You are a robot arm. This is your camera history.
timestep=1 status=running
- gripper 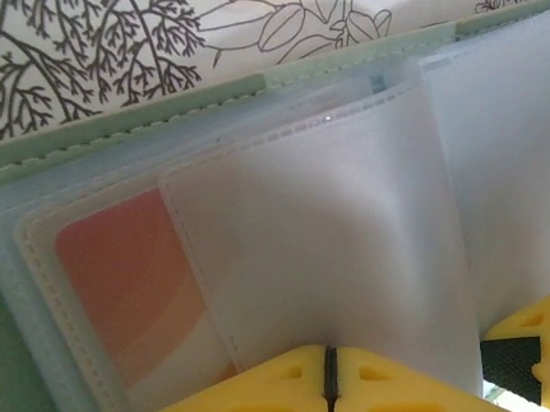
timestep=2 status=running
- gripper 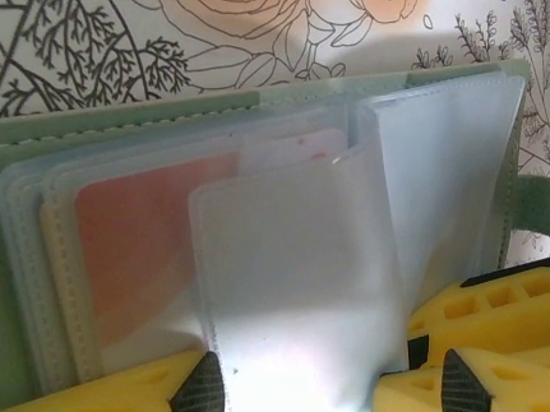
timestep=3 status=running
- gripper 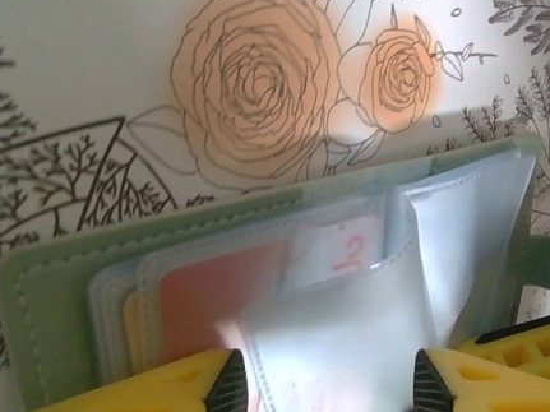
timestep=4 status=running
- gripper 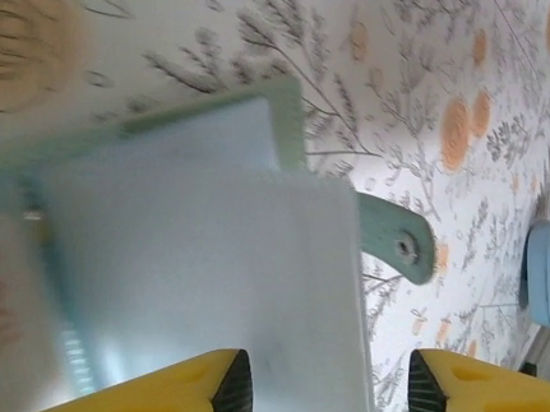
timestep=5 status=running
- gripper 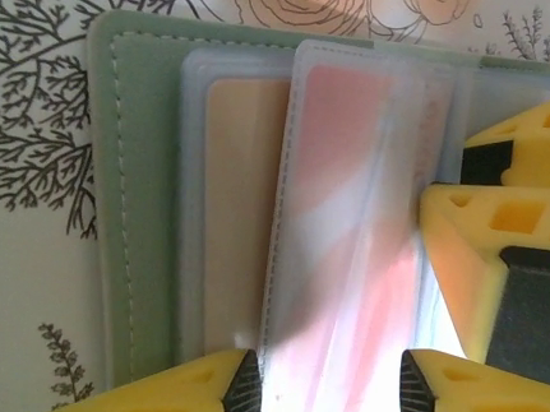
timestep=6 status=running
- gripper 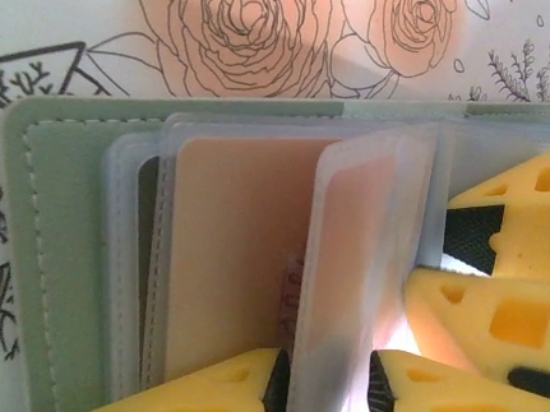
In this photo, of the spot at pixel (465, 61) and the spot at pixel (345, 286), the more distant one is the spot at pixel (465, 61).
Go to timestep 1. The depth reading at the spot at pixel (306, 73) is 90 mm.
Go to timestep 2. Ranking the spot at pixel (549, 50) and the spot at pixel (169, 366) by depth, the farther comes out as the spot at pixel (549, 50).
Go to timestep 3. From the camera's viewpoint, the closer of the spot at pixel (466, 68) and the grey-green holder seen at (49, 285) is the grey-green holder seen at (49, 285).
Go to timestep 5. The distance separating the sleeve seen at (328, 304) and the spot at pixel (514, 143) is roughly 63 mm.
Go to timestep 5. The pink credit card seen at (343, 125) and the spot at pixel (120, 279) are 51 mm apart.
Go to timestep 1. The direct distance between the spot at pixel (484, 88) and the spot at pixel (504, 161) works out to 19 mm.
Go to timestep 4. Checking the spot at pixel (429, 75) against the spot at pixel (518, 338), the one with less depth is the spot at pixel (429, 75).
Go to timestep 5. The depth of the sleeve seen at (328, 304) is 116 mm.
